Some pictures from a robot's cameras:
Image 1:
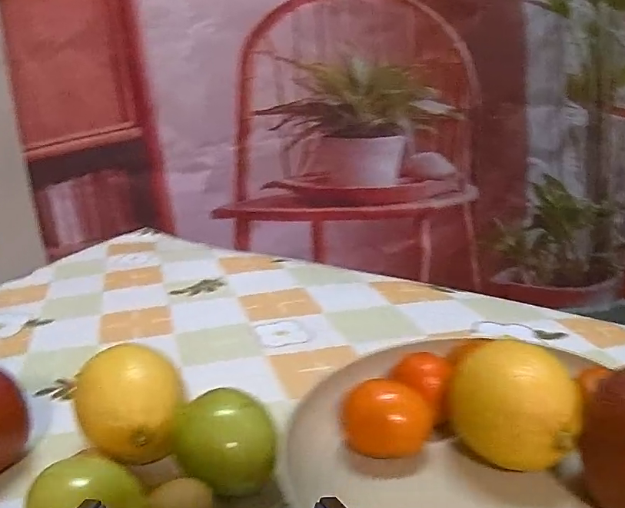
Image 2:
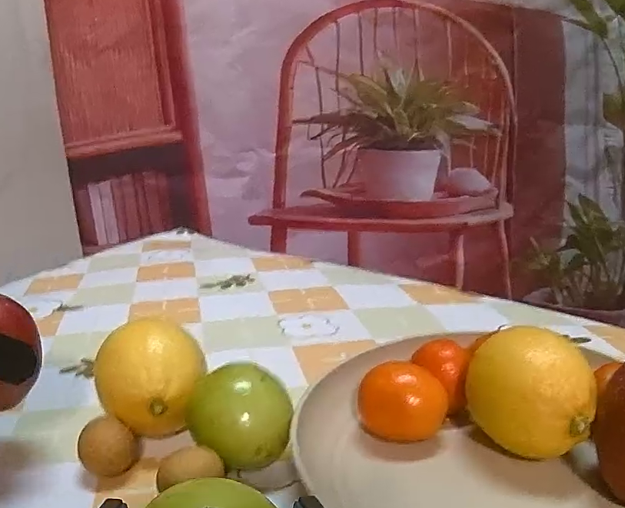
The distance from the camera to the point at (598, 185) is 1000 millimetres.
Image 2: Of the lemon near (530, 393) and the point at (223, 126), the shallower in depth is the lemon near (530, 393).
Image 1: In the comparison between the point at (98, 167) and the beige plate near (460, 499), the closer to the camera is the beige plate near (460, 499).
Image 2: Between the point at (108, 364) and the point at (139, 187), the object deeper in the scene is the point at (139, 187).
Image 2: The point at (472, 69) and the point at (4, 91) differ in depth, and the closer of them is the point at (472, 69).
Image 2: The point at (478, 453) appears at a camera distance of 240 millimetres.
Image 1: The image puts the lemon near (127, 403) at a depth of 233 millimetres.
